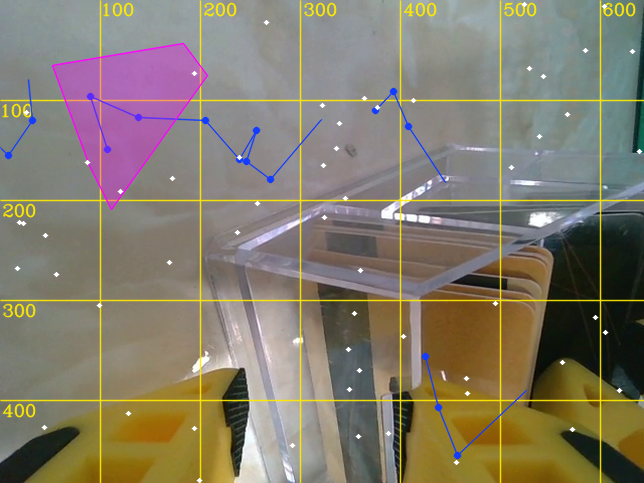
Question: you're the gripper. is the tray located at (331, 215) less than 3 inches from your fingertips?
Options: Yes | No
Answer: Yes

